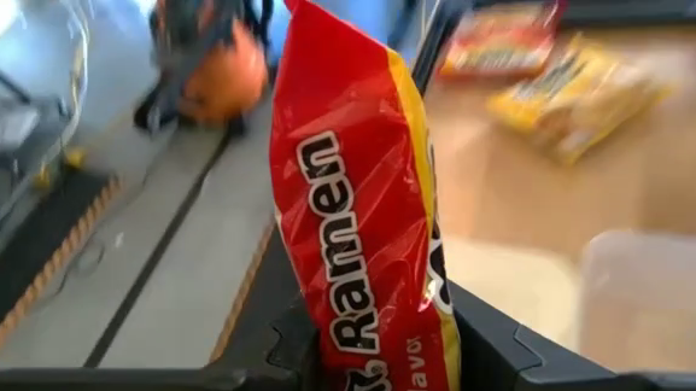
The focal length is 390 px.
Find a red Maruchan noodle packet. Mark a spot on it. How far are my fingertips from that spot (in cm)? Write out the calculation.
Where the fingertips would meet: pixel (378, 289), depth ≈ 11.0 cm
Red Maruchan noodle packet: pixel (357, 229), depth ≈ 7.0 cm
Forward = object depth - fingertip depth = 7.0 - 11.0 = -4.0 cm
Right of the fingertips ≈ -0.7 cm
Down from the fingertips ≈ -1.8 cm
Total distance = sqrt(forward^2 + right^2 + down^2) = sqrt((-4.0)^2 + (-0.7)^2 + (-1.8)^2) = 4.4 cm
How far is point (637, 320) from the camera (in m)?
0.310
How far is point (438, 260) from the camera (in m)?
0.072
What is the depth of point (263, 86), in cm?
193.4
